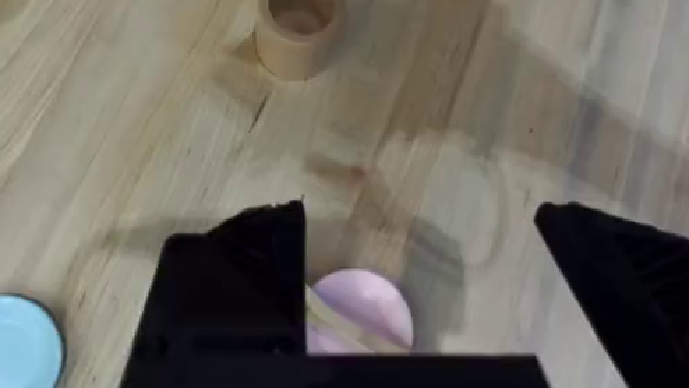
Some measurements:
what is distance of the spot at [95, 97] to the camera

It's 13.7 inches away.

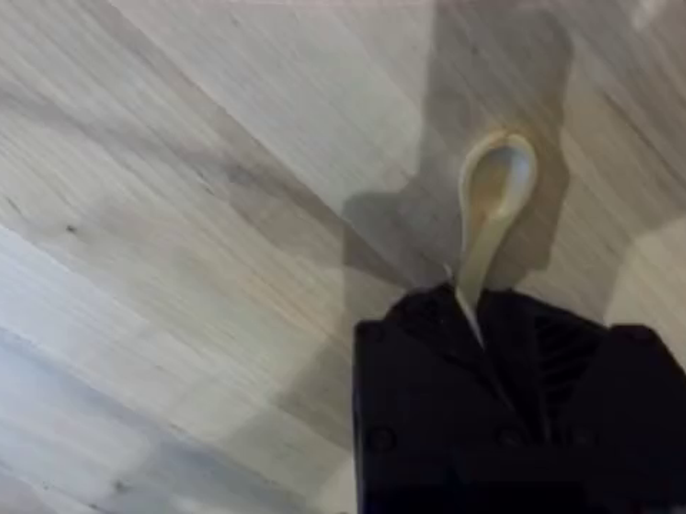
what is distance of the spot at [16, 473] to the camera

It's 10.6 inches away.

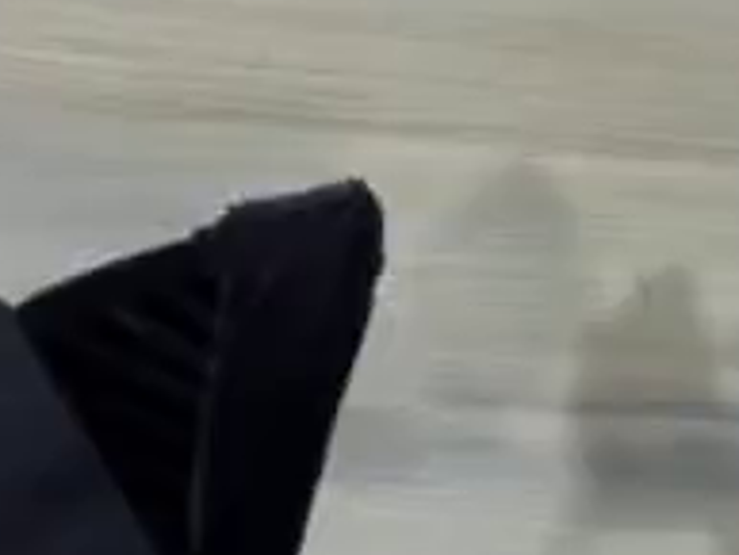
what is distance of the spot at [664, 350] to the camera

It's 18.7 inches away.

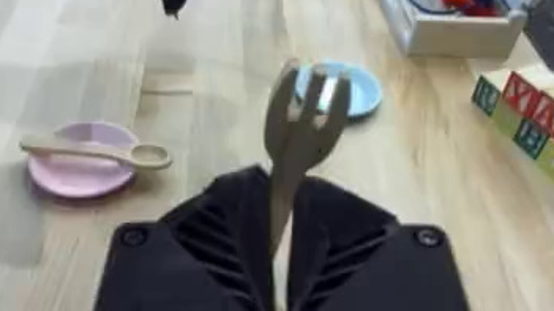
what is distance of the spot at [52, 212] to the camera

It's 15.6 inches away.

